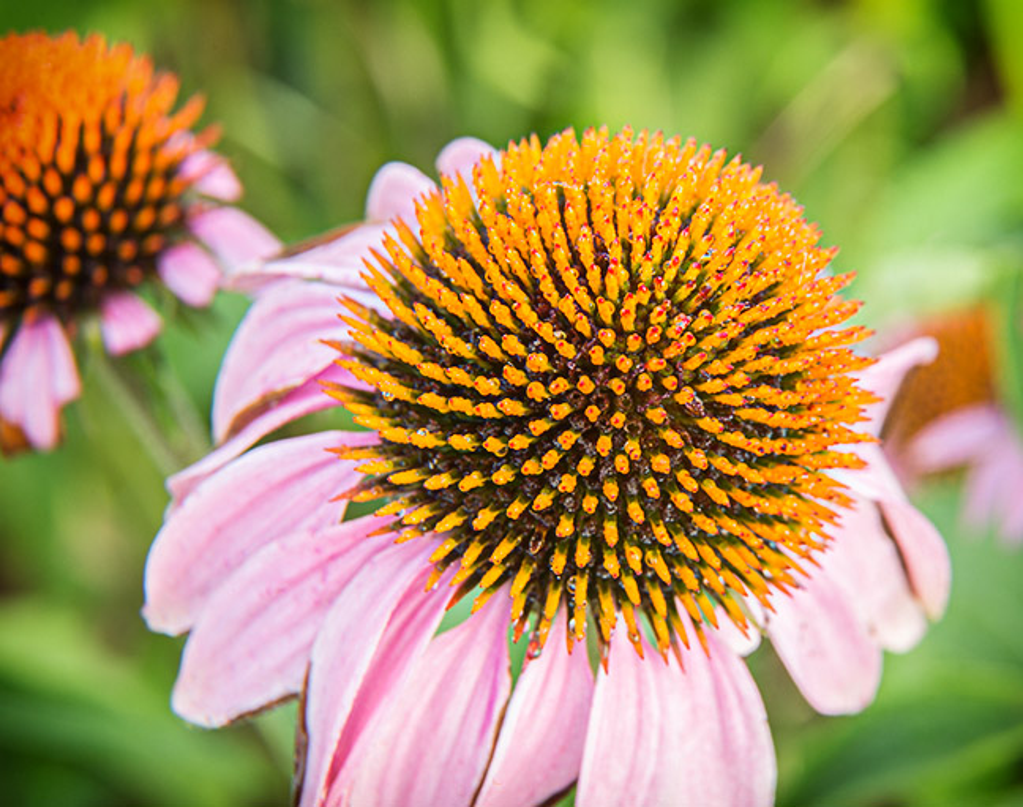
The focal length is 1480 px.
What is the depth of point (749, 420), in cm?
8.9
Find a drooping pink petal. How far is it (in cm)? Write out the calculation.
Location: (243, 520)
Edge pixels: (142, 610), (371, 433)
Size in the image = √((371 - 142)² + (610 - 433)²) = 289 px
True size ≈ 1.8 cm
Distance from the camera = focal length · true size / size in the image = 1480 · 1.8 / 289 = 9.2 cm
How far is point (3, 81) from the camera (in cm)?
10.4
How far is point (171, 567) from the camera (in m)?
0.092
